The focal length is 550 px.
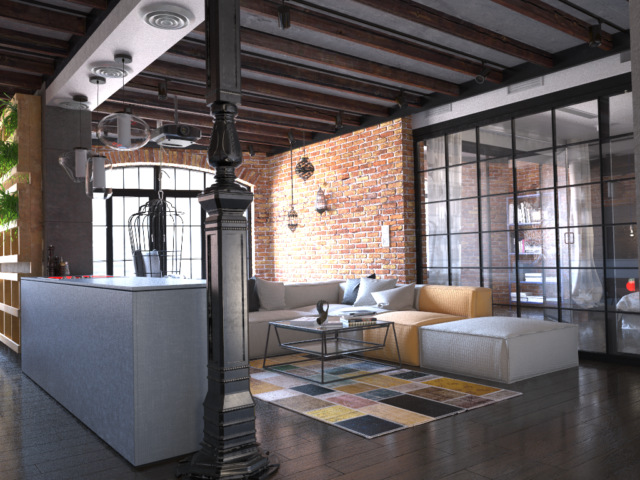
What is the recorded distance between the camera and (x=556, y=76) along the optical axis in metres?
5.13

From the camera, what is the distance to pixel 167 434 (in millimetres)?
2652

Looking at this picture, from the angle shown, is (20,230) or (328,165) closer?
(20,230)

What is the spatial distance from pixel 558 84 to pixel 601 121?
556mm

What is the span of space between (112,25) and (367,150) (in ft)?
12.9

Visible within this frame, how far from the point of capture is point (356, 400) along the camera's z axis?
3.67m

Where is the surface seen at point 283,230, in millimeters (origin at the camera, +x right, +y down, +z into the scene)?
(-559, -193, 8471)

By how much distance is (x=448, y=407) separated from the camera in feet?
11.3

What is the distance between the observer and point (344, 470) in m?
2.49

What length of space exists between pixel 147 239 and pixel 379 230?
40340 millimetres

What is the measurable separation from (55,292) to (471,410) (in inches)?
113

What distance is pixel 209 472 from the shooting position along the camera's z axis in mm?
2407

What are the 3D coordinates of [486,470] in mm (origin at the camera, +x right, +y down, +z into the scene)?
(739, 1006, 2459)

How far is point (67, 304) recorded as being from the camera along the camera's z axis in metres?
3.56

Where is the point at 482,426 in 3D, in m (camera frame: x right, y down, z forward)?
(0.91, 1.02, 3.08)

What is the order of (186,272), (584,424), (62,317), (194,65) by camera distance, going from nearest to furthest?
1. (584,424)
2. (62,317)
3. (194,65)
4. (186,272)

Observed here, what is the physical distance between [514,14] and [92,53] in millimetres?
3054

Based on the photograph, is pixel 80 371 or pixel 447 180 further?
pixel 447 180

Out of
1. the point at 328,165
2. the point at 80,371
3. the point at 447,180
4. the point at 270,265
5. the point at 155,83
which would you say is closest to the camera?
the point at 80,371

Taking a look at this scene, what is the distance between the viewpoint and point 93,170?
169 inches

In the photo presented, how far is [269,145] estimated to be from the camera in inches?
338

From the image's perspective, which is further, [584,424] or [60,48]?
[60,48]

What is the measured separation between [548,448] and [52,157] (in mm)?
4672
